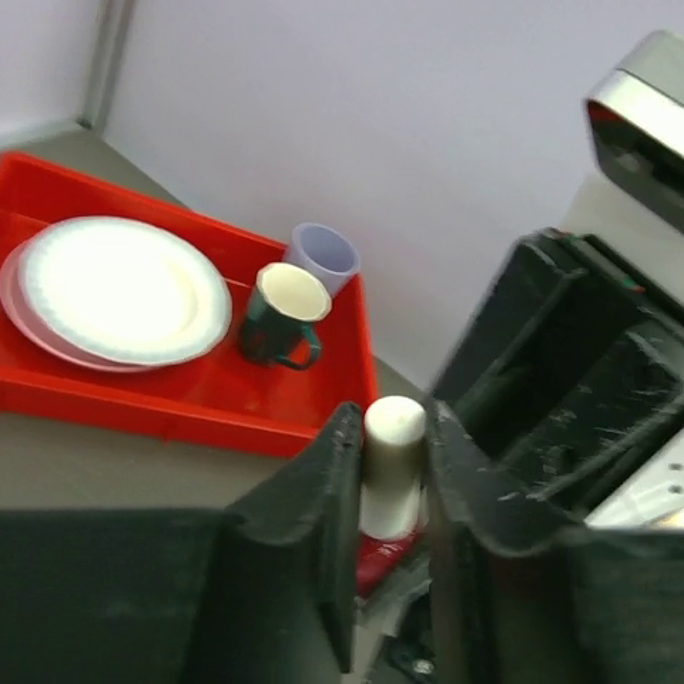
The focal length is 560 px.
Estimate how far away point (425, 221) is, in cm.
73.5
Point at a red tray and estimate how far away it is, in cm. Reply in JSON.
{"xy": [39, 388], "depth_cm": 45.6}
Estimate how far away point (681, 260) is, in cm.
15.4
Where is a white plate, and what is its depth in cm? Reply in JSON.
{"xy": [118, 285], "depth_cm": 60.5}
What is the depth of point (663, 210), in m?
0.149
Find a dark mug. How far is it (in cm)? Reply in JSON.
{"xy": [289, 299], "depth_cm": 62.4}
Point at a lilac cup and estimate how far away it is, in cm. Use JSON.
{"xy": [318, 248], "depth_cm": 71.9}
